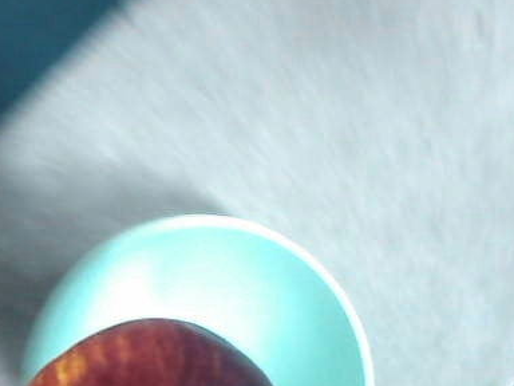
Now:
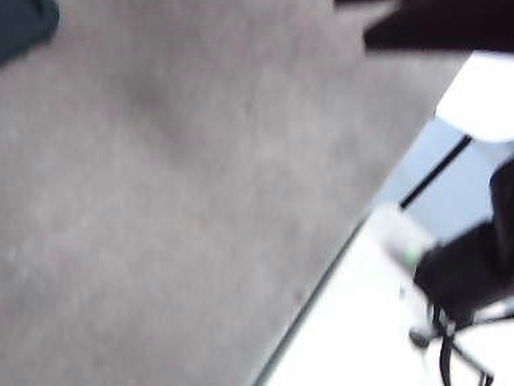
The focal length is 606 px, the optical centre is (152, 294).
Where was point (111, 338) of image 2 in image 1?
out of view
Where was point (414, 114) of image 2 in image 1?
out of view
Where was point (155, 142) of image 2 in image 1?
[322, 119]
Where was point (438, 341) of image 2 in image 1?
out of view
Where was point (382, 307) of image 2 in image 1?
out of view
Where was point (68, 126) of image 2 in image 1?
[189, 121]
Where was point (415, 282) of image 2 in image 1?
out of view
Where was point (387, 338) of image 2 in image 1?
out of view
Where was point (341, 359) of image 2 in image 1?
out of view
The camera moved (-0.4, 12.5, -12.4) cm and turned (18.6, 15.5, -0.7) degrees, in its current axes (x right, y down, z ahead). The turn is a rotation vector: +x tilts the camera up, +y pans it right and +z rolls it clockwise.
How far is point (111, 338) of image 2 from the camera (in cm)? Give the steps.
Match in image 1: out of view, so can't triangulate
Depth by eye ≈ 35.7 cm
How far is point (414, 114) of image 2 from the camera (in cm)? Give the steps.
Match in image 1: out of view, so can't triangulate
Depth by eye ≈ 60.1 cm
